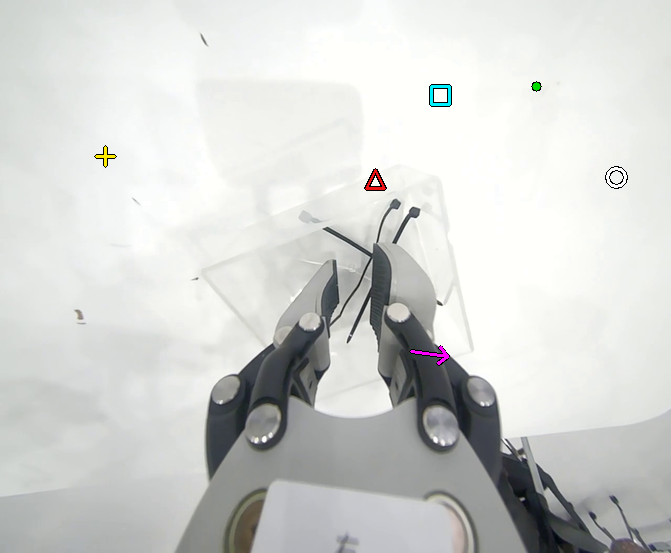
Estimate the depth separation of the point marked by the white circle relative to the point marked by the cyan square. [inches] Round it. 1 inch
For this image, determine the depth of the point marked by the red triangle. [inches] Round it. 5 inches
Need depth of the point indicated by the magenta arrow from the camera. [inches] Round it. 3 inches
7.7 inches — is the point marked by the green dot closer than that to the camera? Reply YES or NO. YES
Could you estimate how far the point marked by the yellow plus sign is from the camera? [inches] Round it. 4 inches
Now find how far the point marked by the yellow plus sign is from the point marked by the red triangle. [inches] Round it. 5 inches
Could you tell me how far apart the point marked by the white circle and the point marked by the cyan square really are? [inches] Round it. 4 inches
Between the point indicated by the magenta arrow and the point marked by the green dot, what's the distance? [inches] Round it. 5 inches
